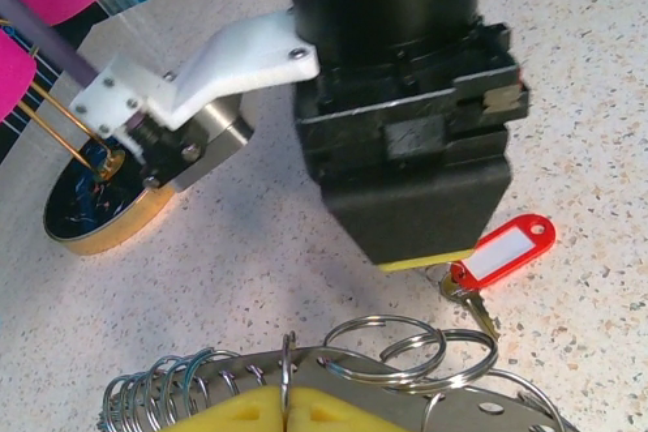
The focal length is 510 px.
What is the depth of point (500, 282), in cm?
22.3
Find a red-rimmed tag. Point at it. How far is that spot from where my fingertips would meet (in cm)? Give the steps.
Where the fingertips would meet: at (285, 418), depth: about 9.3 cm
Red-rimmed tag: at (518, 242), depth: about 22.7 cm
Forward = object depth - fingertip depth = 22.7 - 9.3 = 13.4 cm
Right of the fingertips: about 10.6 cm
Down from the fingertips: about -3.0 cm
Total distance = sqrt(forward^2 + right^2 + down^2) = sqrt(13.4^2 + 10.6^2 + (-3.0)^2) = 17.3 cm
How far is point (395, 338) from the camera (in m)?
0.235
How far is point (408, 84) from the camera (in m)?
0.135
